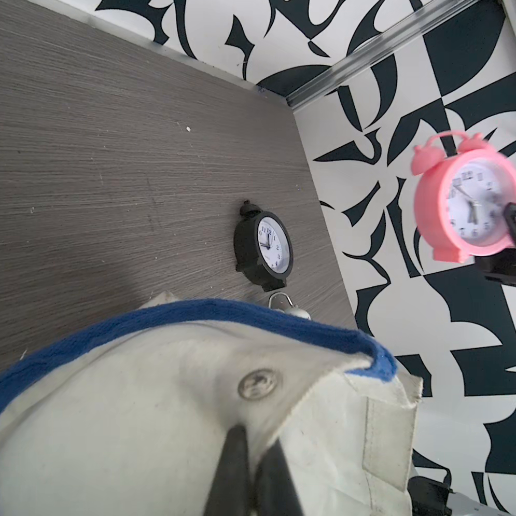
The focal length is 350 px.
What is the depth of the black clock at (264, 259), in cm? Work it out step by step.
Real size ≈ 12.1 cm
Edges: (259, 207), (267, 290)
Size in pixels = √((267 - 259)² + (290 - 207)²) = 83 px
Distance = focal length × real size / size in pixels = 350 × 12.1 / 83 = 51.0 cm
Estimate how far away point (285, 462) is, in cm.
8.0
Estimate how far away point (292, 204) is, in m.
0.710
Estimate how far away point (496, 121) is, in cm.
66.6
